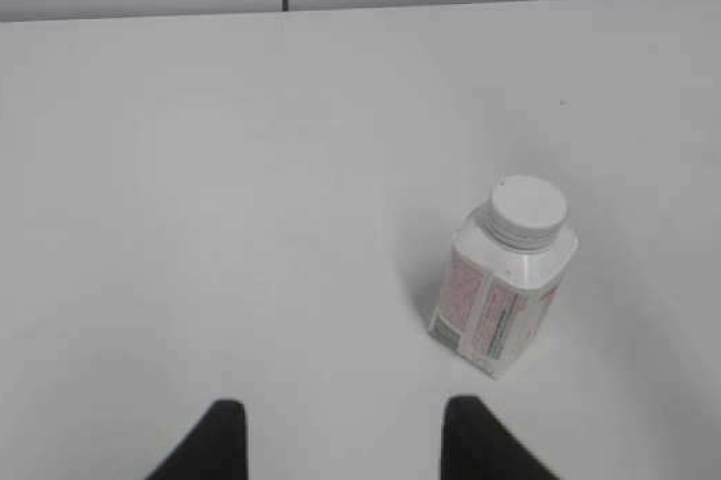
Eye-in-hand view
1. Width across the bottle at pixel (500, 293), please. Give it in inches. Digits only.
2.3
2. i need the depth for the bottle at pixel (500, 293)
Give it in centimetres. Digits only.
34.1
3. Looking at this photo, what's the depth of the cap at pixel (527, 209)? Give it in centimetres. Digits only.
32.3
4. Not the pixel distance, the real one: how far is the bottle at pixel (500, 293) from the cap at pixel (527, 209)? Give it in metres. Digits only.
0.046
